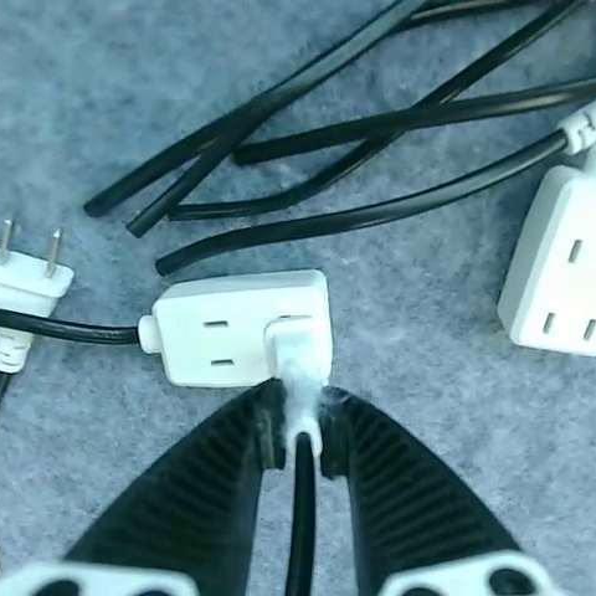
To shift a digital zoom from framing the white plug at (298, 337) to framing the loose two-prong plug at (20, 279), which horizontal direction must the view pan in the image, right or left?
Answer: Left
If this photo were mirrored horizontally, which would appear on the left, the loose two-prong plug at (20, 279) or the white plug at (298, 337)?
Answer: The white plug
